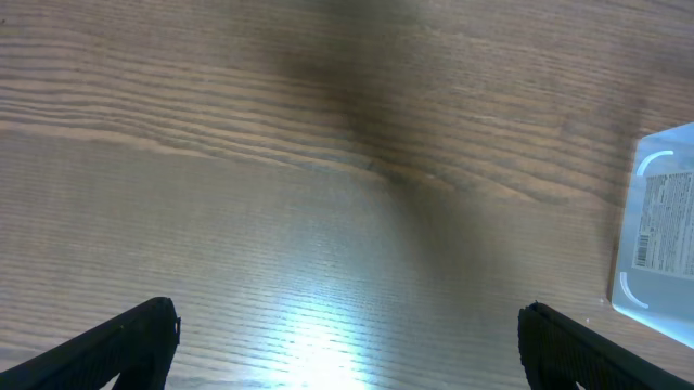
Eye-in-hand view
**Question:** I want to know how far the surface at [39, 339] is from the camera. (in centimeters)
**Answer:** 29.7 centimeters

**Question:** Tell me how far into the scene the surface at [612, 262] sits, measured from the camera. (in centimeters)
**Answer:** 32.0 centimeters

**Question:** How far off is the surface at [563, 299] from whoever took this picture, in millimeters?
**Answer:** 317 millimeters

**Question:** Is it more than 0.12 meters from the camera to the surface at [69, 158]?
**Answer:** yes

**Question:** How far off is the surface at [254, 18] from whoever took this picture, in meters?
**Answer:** 0.315 meters

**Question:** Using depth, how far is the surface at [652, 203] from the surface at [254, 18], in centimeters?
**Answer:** 37.6 centimeters

